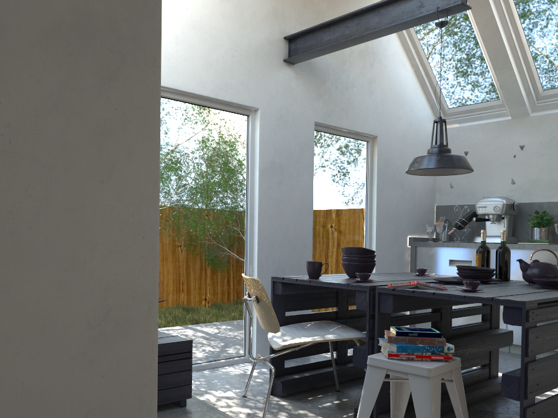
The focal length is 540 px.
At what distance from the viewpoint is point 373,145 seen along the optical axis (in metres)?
5.84

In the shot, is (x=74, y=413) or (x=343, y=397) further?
(x=343, y=397)

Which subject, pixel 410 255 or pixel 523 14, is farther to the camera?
pixel 410 255

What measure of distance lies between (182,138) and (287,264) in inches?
57.6

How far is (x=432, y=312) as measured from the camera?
3525mm

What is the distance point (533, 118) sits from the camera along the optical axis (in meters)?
5.94

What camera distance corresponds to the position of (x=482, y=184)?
20.5 feet

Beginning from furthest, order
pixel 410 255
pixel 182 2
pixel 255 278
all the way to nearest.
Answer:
pixel 410 255 > pixel 182 2 > pixel 255 278

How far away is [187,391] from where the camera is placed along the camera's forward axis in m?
3.22

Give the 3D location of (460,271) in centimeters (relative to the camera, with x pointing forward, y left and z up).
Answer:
(365, -116, -41)

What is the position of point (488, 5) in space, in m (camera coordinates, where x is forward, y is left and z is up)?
(5.36, -1.91, 1.84)

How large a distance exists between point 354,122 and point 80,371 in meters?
4.42

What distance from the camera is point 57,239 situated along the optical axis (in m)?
1.51

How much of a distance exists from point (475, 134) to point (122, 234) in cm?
545

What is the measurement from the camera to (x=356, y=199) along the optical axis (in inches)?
223

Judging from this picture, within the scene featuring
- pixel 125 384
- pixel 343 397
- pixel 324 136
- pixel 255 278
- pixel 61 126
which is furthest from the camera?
pixel 324 136

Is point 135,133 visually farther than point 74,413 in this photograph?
Yes

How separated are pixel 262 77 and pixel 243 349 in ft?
7.54

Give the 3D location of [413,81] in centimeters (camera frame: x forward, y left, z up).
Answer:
(631, -147, 139)

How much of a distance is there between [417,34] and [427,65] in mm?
367

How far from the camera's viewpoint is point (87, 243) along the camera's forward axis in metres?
1.58

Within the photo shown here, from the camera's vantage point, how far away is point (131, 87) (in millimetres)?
1707

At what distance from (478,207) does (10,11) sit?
17.1ft
